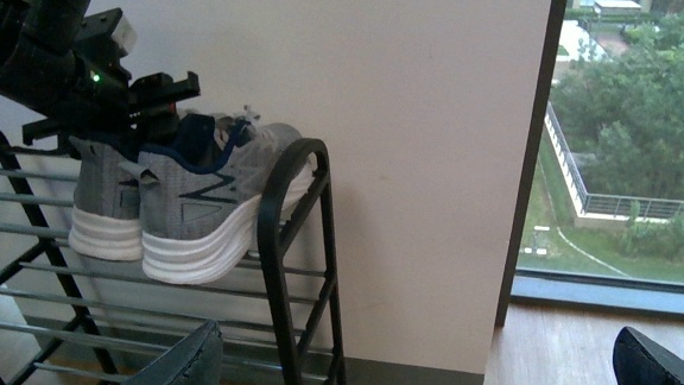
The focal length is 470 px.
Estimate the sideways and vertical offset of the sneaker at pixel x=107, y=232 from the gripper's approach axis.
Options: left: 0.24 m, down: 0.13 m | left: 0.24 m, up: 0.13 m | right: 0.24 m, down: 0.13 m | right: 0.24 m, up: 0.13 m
left: 0.24 m, down: 0.13 m
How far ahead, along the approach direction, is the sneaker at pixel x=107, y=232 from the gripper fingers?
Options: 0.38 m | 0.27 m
0.27 m
